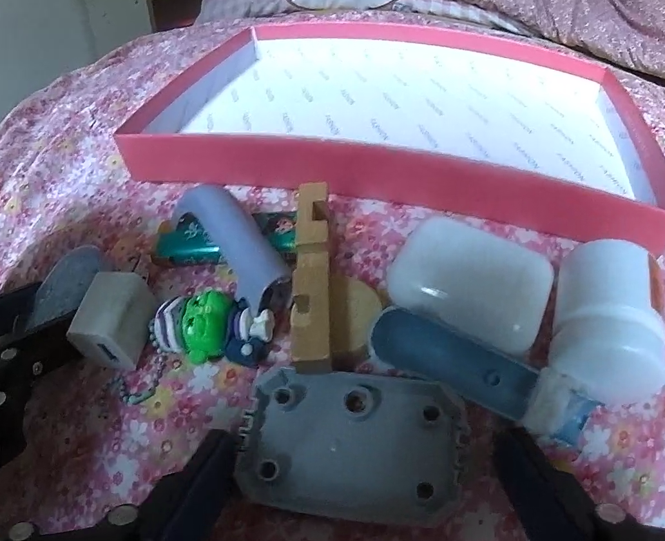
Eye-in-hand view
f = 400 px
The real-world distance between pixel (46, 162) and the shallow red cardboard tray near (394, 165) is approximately 25.5 cm.
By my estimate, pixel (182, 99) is 22.8 cm from the camera.
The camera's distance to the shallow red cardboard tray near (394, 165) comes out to 15.8 cm.
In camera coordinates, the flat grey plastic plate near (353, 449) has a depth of 10.7 cm.
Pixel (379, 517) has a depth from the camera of 9.4 cm.
